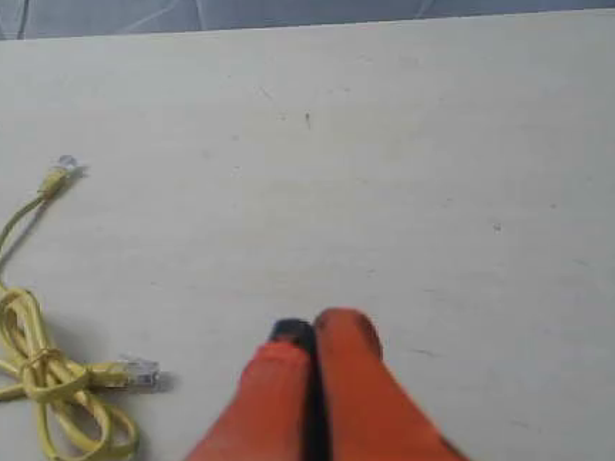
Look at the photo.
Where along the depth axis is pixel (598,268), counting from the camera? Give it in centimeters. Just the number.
37.2
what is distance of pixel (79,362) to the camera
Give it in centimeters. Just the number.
36.0
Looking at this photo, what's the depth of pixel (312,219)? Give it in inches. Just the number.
16.9
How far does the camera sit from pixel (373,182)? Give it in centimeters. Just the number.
45.1
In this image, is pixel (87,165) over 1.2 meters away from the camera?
no
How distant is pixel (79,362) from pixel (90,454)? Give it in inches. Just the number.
2.7
